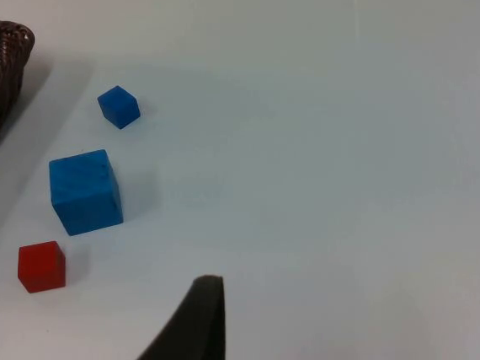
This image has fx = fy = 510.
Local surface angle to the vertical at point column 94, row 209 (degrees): 1
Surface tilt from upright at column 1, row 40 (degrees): 74
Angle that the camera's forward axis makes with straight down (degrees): 39
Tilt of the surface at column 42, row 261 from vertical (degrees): 89
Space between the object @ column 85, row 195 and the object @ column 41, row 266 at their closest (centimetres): 2.2
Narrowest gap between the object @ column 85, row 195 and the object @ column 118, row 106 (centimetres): 7.8
